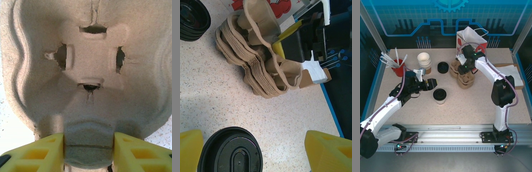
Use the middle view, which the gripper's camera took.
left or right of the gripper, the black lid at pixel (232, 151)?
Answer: left
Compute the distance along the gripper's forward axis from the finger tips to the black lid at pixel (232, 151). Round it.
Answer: Estimated 0.04 m.
